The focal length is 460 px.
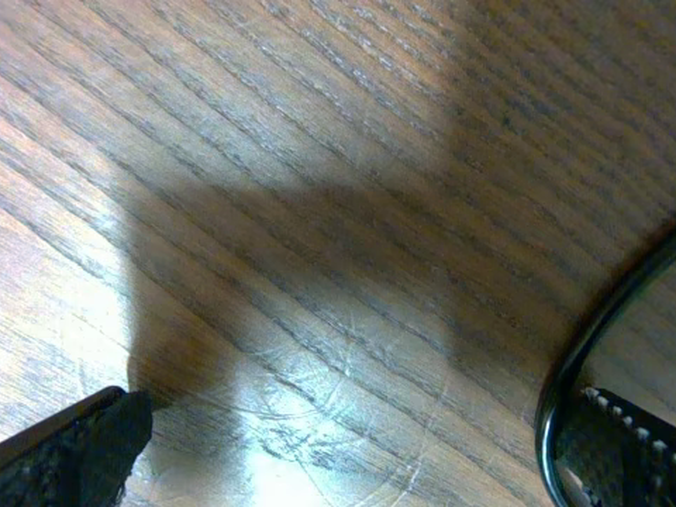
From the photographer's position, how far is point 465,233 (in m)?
0.08

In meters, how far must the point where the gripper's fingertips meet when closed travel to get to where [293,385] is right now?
0.01

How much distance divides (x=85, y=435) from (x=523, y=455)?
8.5 centimetres

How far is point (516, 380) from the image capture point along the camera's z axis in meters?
0.09

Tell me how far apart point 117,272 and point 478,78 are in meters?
0.08

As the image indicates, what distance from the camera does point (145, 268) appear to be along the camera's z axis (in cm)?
9.1

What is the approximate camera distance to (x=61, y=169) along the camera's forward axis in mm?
87

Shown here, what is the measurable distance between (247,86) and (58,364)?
7.1cm

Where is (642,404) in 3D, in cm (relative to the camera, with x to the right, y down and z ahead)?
(6.3, 3.1, 9.1)

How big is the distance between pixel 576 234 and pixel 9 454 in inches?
3.85

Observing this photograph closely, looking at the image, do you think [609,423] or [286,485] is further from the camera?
[286,485]

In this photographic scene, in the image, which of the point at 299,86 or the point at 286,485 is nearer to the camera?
the point at 299,86

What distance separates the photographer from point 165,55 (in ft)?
0.26

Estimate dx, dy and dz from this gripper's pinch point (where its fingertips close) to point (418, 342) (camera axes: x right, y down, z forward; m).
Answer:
(0.013, -0.016, -0.004)

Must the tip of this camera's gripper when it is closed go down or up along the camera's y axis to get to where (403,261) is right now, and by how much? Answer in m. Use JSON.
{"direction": "up", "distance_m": 0.032}

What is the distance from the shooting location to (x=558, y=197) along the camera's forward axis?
0.266 feet

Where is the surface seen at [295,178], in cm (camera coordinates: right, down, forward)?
(-0.8, -1.4, 8.4)

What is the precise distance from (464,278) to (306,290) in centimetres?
3.1

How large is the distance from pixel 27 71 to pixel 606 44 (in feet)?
0.33

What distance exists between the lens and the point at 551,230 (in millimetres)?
83

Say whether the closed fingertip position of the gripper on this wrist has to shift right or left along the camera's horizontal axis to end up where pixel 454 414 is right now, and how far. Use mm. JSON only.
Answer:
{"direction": "right", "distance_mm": 21}

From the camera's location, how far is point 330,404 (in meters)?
0.10

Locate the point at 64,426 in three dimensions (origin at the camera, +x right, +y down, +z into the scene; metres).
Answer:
(-0.044, 0.027, 0.074)

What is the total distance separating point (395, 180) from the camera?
8.2 centimetres
